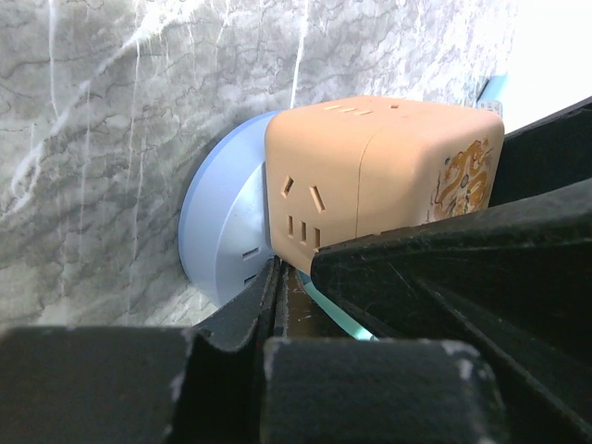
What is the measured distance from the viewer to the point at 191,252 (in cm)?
14.2

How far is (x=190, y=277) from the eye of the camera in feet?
0.500

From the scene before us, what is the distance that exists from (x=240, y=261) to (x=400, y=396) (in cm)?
11.4

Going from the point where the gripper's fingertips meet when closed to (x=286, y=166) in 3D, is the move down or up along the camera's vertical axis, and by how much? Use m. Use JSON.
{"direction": "up", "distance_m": 0.036}

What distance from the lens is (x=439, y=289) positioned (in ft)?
0.257

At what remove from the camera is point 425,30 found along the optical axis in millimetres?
268

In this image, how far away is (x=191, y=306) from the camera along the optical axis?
0.167 metres

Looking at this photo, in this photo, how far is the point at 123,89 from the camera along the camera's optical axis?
0.399 ft

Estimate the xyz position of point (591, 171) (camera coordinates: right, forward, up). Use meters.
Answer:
(0.091, 0.109, 0.016)

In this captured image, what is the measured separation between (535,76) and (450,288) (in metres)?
0.527

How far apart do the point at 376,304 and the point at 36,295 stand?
0.108 metres

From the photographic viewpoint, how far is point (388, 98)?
12.8 centimetres

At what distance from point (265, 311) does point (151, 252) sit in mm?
74

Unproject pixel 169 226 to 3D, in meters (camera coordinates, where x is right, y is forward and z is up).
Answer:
(-0.051, 0.148, -0.001)

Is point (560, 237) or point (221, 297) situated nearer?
point (560, 237)

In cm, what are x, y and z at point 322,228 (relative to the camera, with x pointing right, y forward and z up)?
(0.9, 11.2, -0.1)

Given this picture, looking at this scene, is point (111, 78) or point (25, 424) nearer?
point (25, 424)

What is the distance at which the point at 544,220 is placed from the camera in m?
0.054

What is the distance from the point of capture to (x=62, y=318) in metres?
0.125

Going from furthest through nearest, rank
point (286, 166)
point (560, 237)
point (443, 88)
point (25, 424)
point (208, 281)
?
point (443, 88) → point (208, 281) → point (286, 166) → point (560, 237) → point (25, 424)

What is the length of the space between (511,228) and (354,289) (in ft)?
0.155

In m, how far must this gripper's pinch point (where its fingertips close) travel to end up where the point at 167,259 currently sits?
0.047

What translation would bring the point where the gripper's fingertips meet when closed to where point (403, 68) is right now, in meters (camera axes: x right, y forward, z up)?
(0.084, 0.110, 0.130)

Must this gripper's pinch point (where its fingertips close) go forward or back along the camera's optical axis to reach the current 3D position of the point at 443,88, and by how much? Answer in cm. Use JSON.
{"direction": "forward", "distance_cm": 17.0}

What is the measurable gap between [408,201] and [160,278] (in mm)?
108

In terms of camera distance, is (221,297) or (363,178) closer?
(363,178)

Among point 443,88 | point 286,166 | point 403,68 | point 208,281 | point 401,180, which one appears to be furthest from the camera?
point 443,88
